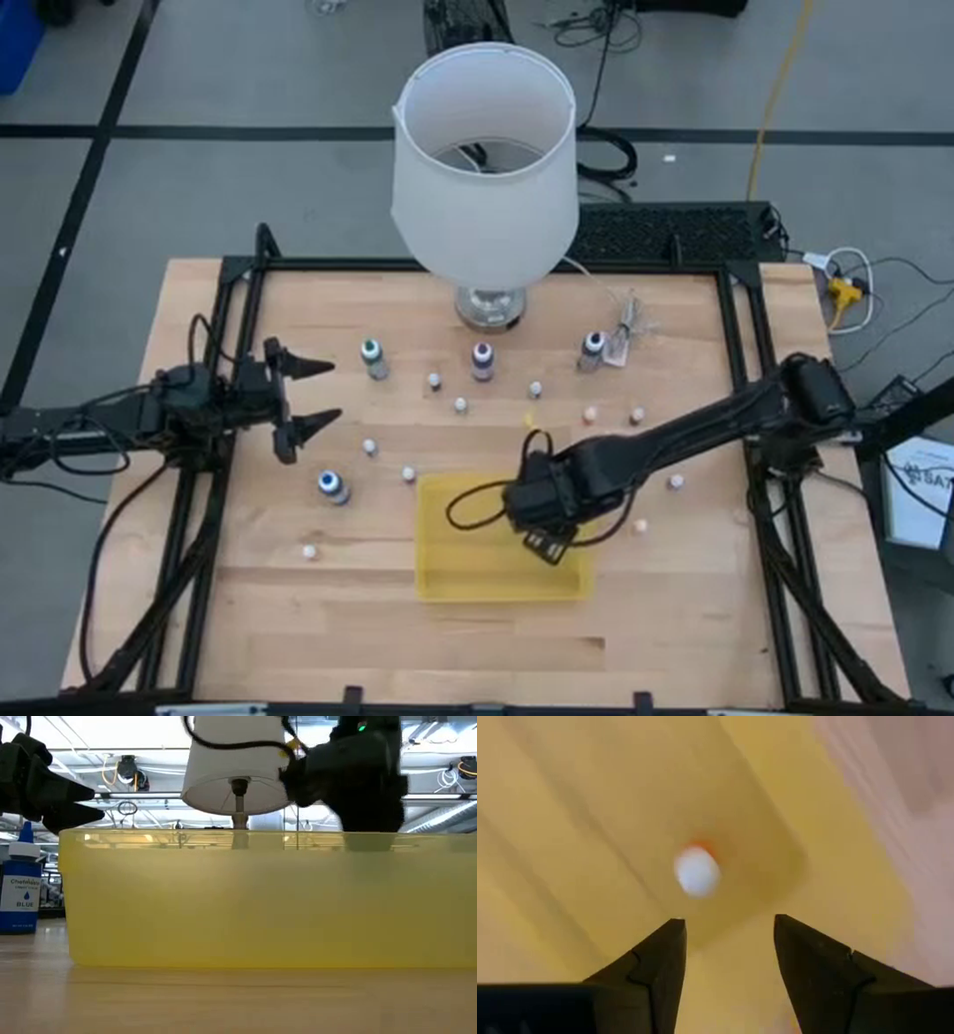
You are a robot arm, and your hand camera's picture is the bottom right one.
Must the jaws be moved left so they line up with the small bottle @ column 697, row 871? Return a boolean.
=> True
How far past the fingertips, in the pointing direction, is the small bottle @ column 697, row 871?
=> Close to 13 millimeters.
